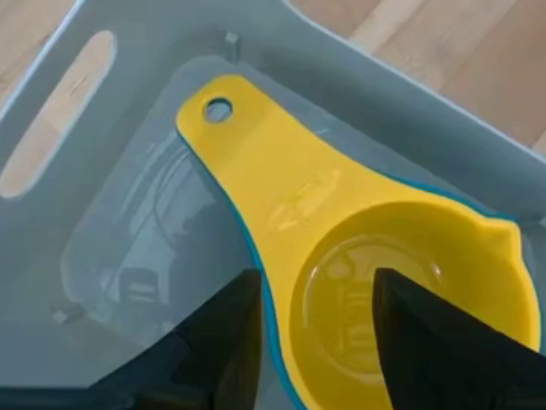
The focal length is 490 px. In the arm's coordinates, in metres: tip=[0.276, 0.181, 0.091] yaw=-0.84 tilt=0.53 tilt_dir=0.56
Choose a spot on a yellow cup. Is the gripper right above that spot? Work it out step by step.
Yellow cup: at (338, 221)
Going straight down, the gripper lands at: (292, 287)
Gap right in the picture: about 0.014 m
Gap up in the picture: about 0.020 m
Picture right, in the arm's axes = (cos(yaw), sin(yaw)) = (cos(-0.84), sin(-0.84)) = (0.667, -0.745)
Picture up, in the arm's axes = (-sin(yaw), cos(yaw)) = (0.745, 0.667)
Move = gap right * picture right + gap up * picture up = 0.014 * (0.667, -0.745) + 0.020 * (0.745, 0.667) = (0.024, 0.003) m
Goal = tip + move = (0.276, 0.181) + (0.024, 0.003) = (0.300, 0.184) m
Length of the move = sqrt(0.024^2 + 0.003^2) = 0.024 m
Lined up (within 0.02 m)? 0.024 >= 0.02, so no
